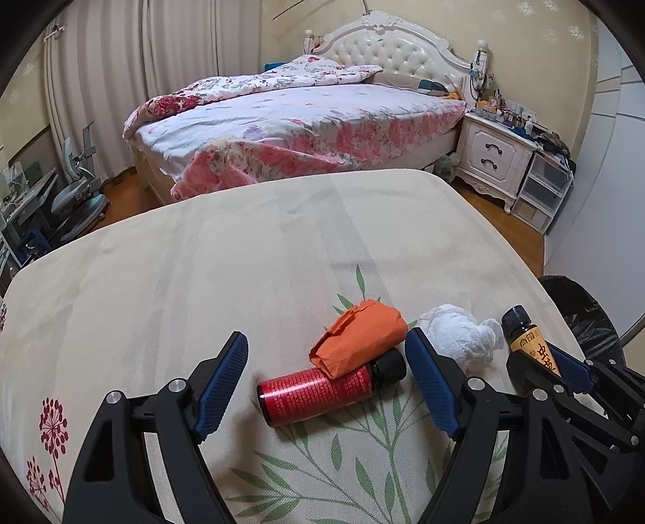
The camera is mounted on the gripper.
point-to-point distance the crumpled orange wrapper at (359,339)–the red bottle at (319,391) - 0.030 m.
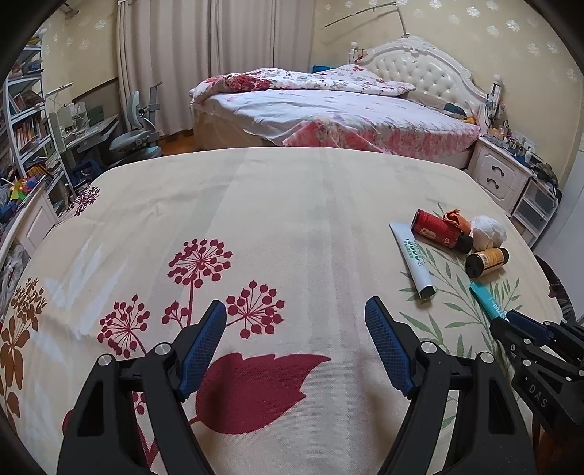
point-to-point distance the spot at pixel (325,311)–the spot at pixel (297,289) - 0.027 m.
